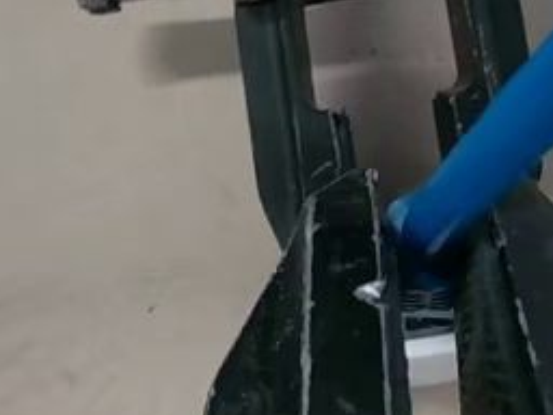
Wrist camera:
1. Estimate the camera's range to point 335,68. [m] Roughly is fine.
0.17m.
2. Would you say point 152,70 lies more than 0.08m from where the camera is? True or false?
True.
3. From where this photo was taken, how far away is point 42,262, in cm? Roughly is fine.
16cm.
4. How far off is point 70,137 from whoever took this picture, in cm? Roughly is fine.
17cm.
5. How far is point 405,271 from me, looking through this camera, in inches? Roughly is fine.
3in.
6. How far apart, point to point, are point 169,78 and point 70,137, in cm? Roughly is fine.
2cm.
